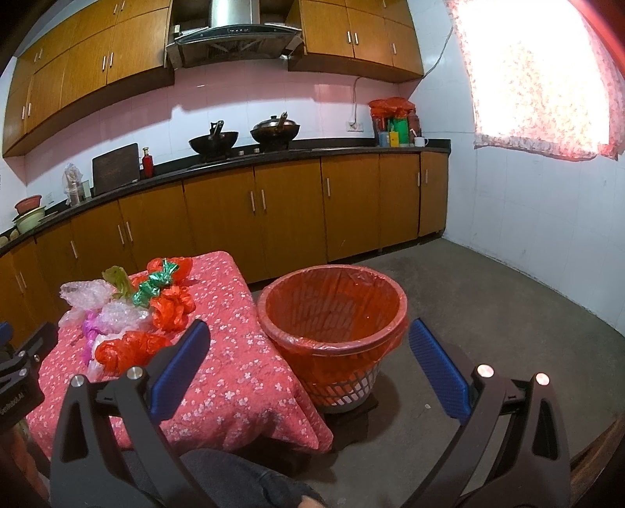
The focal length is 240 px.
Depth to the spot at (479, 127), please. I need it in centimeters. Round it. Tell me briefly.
Depth: 124 cm.
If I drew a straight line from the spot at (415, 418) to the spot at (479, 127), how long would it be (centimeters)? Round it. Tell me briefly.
Best guess: 182 cm.
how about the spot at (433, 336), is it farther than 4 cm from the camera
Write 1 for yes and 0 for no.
1
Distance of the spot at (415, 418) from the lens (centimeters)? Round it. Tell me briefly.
Roughly 59 cm.
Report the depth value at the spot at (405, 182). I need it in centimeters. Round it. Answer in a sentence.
It's about 154 cm away.
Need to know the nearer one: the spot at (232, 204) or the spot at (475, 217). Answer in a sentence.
The spot at (232, 204) sits closer.
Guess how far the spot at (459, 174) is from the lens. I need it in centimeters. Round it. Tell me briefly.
Roughly 158 cm.
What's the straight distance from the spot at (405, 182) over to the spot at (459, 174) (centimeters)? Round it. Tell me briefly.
Somewhere around 55 cm.
